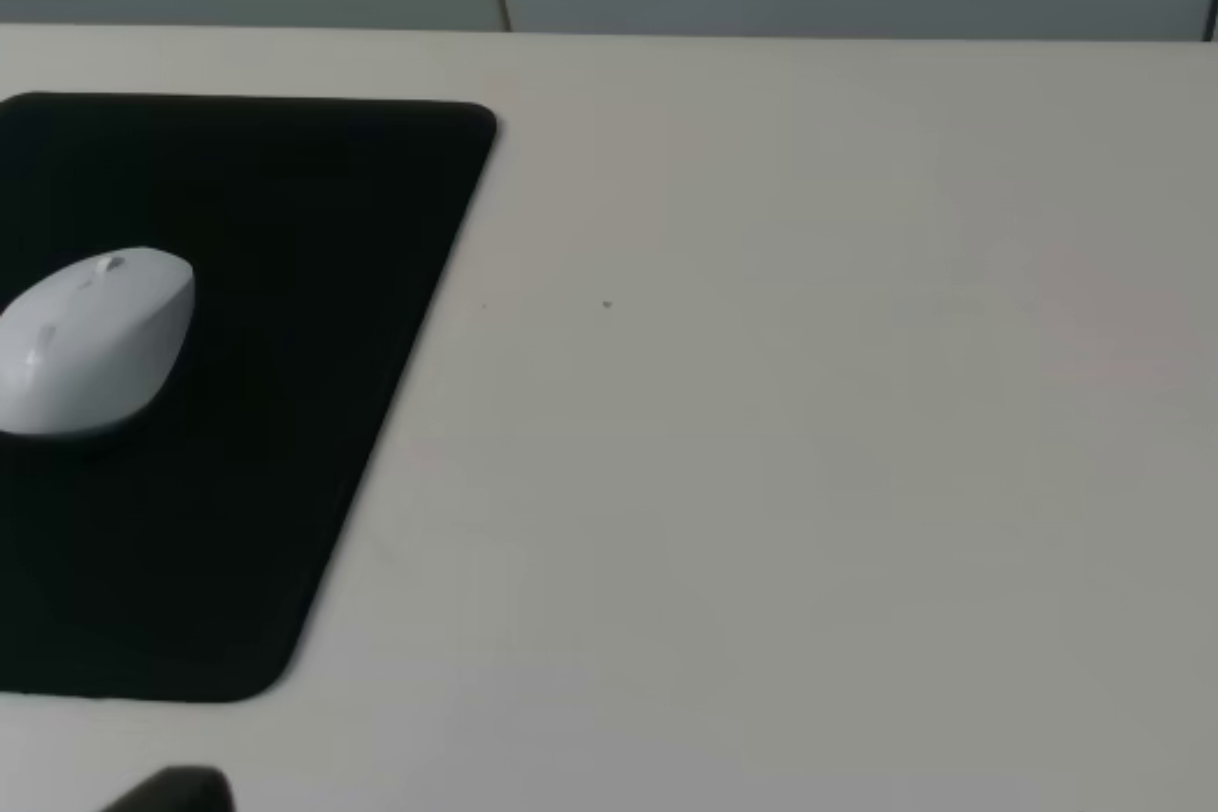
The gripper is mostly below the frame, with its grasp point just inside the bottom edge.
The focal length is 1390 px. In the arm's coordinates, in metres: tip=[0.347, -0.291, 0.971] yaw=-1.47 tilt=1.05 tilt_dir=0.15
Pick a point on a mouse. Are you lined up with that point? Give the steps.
Mouse: at (89, 335)
Spot straight below the gripper: below the picture
Offset right in the picture ≈ -0.254 m
Offset up in the picture ≈ 0.285 m
Picture right, in the arm's axes = (cos(yaw), sin(yaw)) = (cos(-1.47), sin(-1.47)) = (0.101, -0.995)
Picture up, in the arm's axes = (-sin(yaw), cos(yaw)) = (0.995, 0.101)
Move = offset right · picture right + offset up · picture up = -0.254 · (0.101, -0.995) + 0.285 · (0.995, 0.101) = (0.258, 0.282) m
Target = tip + move = (0.347, -0.291) + (0.258, 0.282) = (0.605, -0.009) m
Distance to move = √(0.258² + 0.282²) = 0.382 m
Lined up (within 0.02 m)? 0.382 ≥ 0.02, so no
